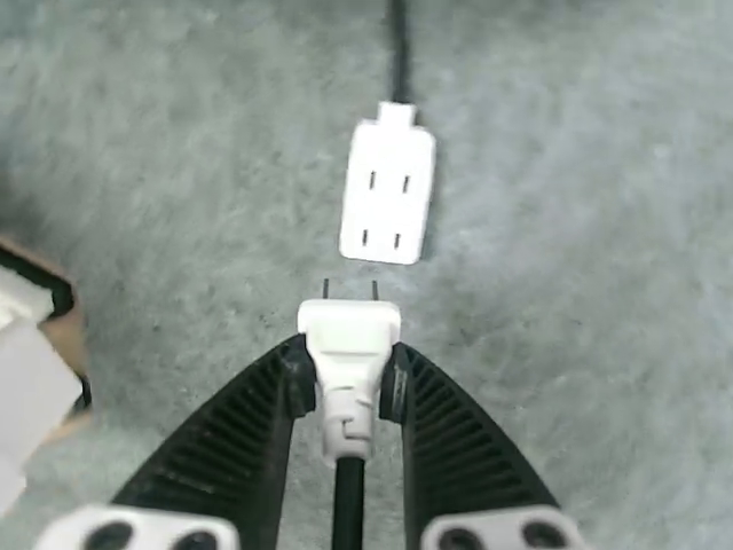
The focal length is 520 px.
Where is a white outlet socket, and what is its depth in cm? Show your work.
Position in the image: (388, 187)
Edges: (378, 262), (400, 104)
Apparent size = sqrt((400 - 378)^2 + (262 - 104)^2) = 160 px
Real size: about 6.3 cm
Distance = focal length * real size / apparent size = 520 * 6.3 / 160 = 20.5 cm
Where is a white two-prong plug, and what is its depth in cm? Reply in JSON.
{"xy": [346, 332], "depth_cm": 12.8}
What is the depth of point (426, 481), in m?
0.089
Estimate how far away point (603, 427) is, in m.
0.271
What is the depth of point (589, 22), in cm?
18.9
